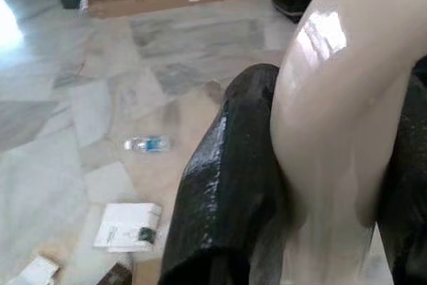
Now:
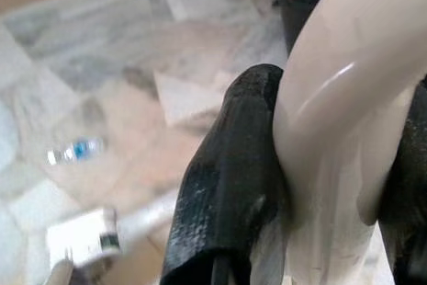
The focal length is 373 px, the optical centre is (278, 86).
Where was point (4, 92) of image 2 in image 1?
[112, 80]
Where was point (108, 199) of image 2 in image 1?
[160, 194]
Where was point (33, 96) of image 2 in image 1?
[131, 89]
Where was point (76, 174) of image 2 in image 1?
[142, 164]
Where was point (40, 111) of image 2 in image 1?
[132, 103]
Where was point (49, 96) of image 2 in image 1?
[142, 92]
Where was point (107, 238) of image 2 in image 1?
[146, 232]
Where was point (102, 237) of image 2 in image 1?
[142, 230]
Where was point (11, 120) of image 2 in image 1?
[109, 105]
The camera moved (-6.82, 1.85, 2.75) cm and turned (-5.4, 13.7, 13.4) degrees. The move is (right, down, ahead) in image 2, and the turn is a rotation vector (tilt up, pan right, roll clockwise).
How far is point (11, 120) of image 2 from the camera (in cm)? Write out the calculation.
In image 1: (109, 105)
Lens distortion: small
With the camera's turn undone = (109, 105) rotated by (5.4, -13.7, -13.4) degrees = (-5, 126)
Parallax in x = -5 − 11 = -16 px
Pixels from centre = -5 − 278 = -283 px
Depth = (focal length × move right − pixels from centre × move ahead) / parallax = (373 × (-6.82) − (-283) × 2.75) / (-16) = (-2543.86 − (-778.25)) / (-16) = -1765.61 / (-16) = 110.4 cm
